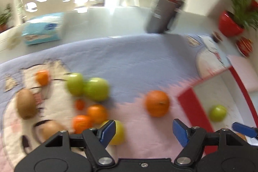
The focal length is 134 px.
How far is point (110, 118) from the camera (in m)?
0.269
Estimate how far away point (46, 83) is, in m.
0.246
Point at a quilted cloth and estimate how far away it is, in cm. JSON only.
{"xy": [126, 57], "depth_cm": 33.4}
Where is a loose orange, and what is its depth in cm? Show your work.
Location: (157, 103)
Endpoints: (156, 117), (158, 90)
Size in pixels = √((158 − 156)² + (117 − 90)²) = 27 px
Actual size ≈ 5.7 cm
Depth = focal length × actual size / size in pixels = 134 × 5.7 / 27 = 28.3 cm
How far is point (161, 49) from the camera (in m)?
0.374
